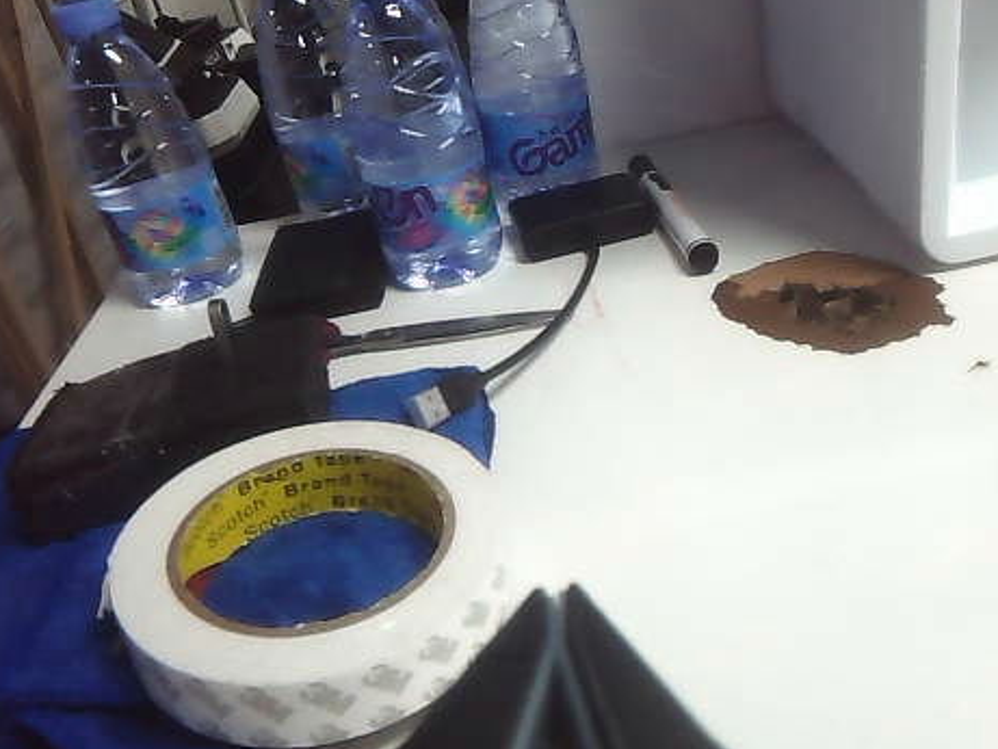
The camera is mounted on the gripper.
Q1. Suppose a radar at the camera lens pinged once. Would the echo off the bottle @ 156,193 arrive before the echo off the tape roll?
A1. no

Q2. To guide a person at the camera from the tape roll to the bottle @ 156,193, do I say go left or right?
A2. left

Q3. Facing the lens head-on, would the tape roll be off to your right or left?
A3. right

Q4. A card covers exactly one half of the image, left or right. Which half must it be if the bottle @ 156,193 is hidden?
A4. left

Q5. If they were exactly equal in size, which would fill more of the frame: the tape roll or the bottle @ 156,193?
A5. the tape roll

